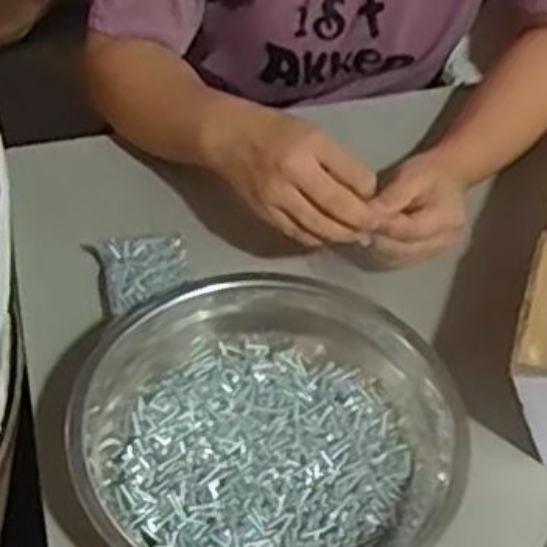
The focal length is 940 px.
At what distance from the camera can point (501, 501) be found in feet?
2.067

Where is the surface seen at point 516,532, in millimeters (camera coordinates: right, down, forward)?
(159, 170, 622)

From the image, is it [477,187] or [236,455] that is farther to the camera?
[477,187]

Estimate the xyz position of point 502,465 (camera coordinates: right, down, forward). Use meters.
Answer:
(0.155, 0.132, 0.652)

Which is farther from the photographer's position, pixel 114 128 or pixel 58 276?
pixel 114 128

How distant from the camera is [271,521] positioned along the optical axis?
61.8 centimetres

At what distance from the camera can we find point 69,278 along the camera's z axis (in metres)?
0.734

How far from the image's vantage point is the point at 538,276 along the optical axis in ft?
2.210

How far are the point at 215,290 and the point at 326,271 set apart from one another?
0.130m

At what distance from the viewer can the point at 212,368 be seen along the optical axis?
675 millimetres

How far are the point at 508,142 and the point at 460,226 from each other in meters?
0.116

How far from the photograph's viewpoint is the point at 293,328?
2.266 feet

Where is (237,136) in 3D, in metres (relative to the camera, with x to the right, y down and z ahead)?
(-0.028, -0.101, 0.719)

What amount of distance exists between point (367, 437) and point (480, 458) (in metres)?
0.077

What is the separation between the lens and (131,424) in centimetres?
64.5

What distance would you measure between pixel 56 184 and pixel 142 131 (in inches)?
4.76

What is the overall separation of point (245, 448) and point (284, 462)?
0.029 m

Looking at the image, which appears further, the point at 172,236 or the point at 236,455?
the point at 172,236

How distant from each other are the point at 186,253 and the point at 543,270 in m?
0.262

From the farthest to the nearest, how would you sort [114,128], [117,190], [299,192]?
[114,128]
[117,190]
[299,192]

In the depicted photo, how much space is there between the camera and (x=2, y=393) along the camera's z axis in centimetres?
66.5

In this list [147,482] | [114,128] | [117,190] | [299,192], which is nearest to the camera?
[147,482]

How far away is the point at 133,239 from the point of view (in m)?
0.738
